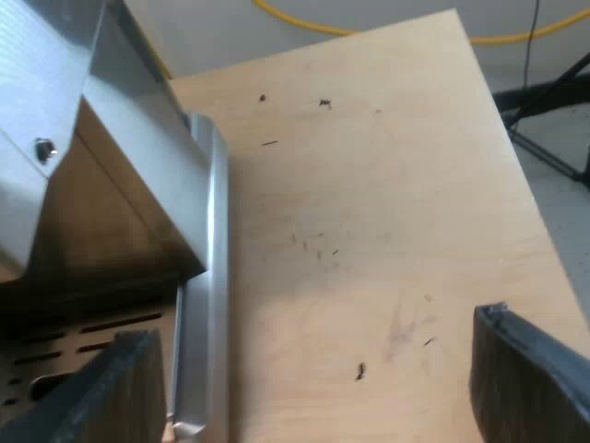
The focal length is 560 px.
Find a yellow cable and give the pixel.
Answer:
[304, 23]

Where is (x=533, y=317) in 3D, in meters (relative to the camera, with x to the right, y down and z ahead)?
(0.168, 0.063, 0.414)

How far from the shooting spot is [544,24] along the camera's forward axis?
51.51 inches

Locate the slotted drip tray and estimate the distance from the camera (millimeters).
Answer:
(83, 341), 425 millimeters

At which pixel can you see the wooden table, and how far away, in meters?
[387, 185], 0.517 meters

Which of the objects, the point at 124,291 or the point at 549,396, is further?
the point at 124,291

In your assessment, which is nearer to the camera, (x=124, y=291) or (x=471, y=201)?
(x=124, y=291)

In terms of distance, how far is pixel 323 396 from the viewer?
1.367 feet

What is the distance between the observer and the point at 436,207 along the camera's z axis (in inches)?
19.28

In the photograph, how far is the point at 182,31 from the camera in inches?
44.71

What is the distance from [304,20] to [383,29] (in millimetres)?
558

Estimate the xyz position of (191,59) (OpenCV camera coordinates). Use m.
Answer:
(-0.236, -0.363, 1.195)

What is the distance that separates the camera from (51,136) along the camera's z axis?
256mm

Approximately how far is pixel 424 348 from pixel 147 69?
0.288 m

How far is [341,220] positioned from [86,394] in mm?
425

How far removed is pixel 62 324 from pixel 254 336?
0.149 m

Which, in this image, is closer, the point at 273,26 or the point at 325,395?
the point at 325,395

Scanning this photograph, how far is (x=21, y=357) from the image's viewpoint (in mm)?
431

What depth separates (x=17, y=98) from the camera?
241mm

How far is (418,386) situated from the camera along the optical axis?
1.328 ft
